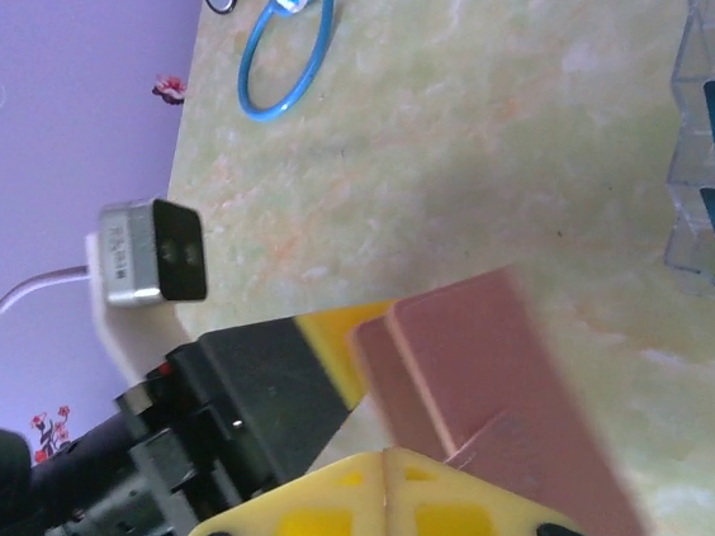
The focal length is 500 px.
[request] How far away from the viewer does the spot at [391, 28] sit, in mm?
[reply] about 349 millimeters
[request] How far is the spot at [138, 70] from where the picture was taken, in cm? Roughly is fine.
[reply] about 63 centimeters
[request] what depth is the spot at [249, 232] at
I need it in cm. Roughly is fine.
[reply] about 44 centimeters
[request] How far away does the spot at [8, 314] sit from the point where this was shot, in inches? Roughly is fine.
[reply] about 22 inches
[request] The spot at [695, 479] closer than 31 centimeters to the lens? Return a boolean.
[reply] true
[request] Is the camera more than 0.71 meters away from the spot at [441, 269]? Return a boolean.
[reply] false
